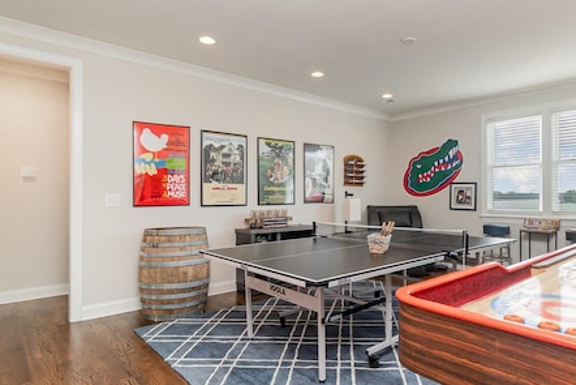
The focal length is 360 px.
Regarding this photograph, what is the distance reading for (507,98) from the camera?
505 centimetres

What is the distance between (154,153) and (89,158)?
0.61 m

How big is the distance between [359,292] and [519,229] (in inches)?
104

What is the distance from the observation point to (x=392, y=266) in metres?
2.32

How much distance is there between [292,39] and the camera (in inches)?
139

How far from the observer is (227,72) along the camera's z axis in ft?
15.2

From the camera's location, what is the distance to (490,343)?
760 millimetres

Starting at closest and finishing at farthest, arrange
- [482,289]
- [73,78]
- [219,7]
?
[482,289] < [219,7] < [73,78]

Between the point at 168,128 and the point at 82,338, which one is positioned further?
the point at 168,128

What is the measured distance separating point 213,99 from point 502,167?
4.25 metres

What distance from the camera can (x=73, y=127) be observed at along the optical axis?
12.5 ft

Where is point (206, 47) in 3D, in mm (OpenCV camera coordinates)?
(-797, -1470, 3871)

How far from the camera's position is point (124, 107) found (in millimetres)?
4075

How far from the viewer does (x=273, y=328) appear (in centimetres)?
330

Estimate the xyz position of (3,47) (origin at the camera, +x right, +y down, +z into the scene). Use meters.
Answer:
(-2.41, -1.24, 3.51)

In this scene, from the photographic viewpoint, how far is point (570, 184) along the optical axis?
14.6 ft

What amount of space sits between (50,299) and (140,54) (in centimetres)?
298

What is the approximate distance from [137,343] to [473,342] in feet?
9.73

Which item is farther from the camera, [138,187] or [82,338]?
[138,187]

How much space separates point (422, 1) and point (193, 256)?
2998mm

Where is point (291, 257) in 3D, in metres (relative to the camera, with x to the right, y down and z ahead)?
(0.04, 0.49, 2.74)

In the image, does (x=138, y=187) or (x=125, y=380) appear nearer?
(x=125, y=380)

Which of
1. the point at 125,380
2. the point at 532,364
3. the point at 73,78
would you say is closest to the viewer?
the point at 532,364
